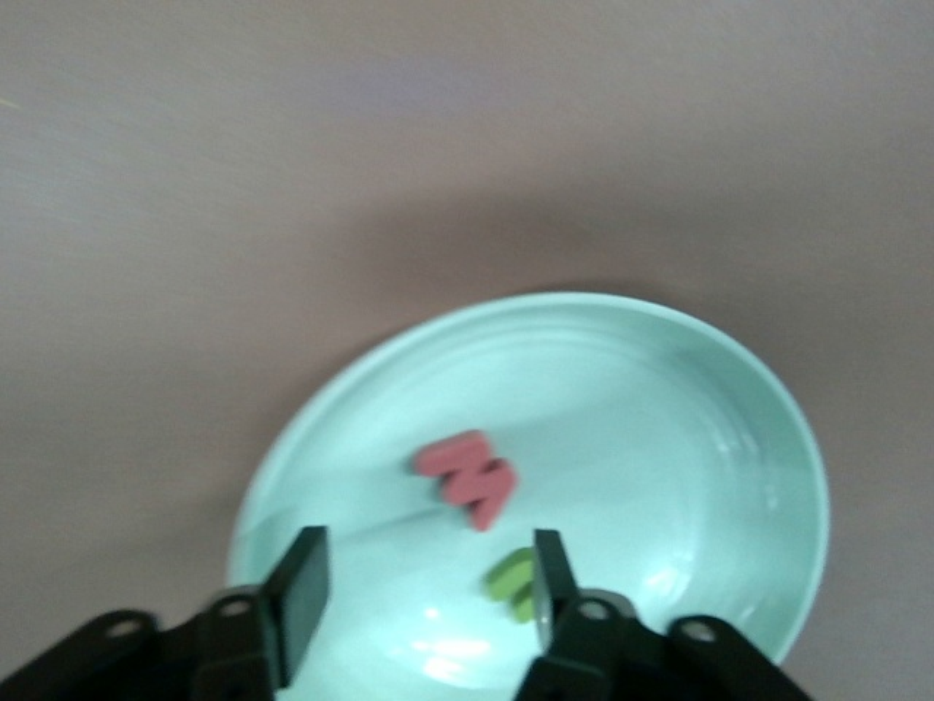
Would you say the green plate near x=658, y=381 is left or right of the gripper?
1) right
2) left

1

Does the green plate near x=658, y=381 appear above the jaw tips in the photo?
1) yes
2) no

1

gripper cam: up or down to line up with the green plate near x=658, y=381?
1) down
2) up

2

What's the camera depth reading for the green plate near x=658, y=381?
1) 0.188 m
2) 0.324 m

1

